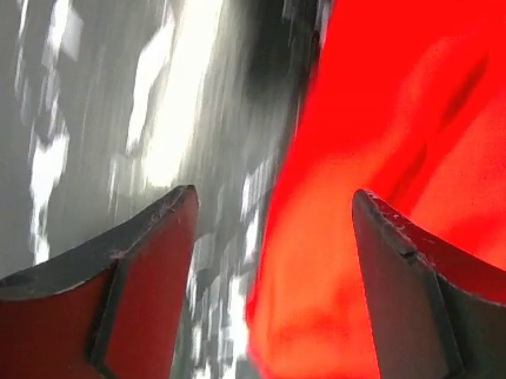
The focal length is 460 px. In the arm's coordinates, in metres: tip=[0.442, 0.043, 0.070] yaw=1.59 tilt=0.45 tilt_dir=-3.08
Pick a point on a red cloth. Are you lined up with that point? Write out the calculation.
Red cloth: pixel (484, 92)
Where the gripper would land: (279, 131)
Error right in the picture ~ 0.081 m
Error up in the picture ~ 0.022 m
Picture right, in the arm's axes = (cos(yaw), sin(yaw)) = (cos(1.59), sin(1.59)) = (-0.019, 1.000)
Picture up, in the arm's axes = (-sin(yaw), cos(yaw)) = (-1.000, -0.019)
Move = error right * picture right + error up * picture up = 0.081 * (-0.019, 1.000) + 0.022 * (-1.000, -0.019) = (-0.024, 0.081) m
Target = tip + move = (0.442, 0.043) + (-0.024, 0.081) = (0.418, 0.124) m
Distance to move = sqrt((-0.024)**2 + 0.081**2) = 0.084 m
Lined up (within 0.02 m)? 0.084 >= 0.02, so no
